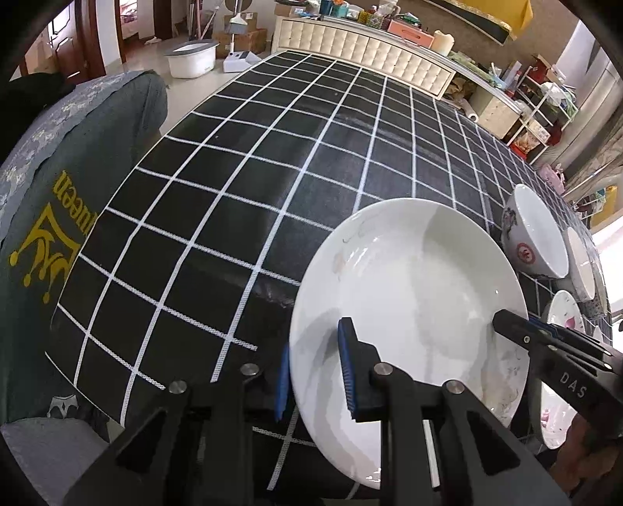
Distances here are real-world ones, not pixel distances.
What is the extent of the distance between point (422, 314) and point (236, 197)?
0.16 metres

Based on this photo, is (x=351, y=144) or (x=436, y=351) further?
(x=351, y=144)

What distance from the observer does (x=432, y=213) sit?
0.485ft

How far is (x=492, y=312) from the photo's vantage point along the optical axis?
0.15 meters

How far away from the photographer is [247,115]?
0.21 m

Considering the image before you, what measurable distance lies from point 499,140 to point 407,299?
0.50m

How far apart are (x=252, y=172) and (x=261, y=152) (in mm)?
26

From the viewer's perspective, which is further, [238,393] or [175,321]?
[175,321]

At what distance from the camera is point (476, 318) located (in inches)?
5.87

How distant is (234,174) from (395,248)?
0.14m

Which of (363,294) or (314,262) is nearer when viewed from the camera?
(314,262)

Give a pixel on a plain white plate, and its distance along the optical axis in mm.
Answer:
[421, 296], 148 mm

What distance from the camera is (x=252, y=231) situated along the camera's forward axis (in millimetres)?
159

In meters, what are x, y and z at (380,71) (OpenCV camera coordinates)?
(0.410, -1.198, 1.107)

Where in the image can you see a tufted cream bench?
[362, 51]

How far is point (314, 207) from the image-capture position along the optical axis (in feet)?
0.58

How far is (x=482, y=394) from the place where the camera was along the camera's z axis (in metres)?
0.12

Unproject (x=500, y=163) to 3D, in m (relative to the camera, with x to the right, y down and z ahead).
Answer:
(0.327, -0.173, 0.302)

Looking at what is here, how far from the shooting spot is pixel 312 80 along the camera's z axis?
0.28 meters

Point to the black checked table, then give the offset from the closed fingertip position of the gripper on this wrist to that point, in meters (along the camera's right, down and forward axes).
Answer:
[273,164], offset (-0.035, -0.117, 0.057)
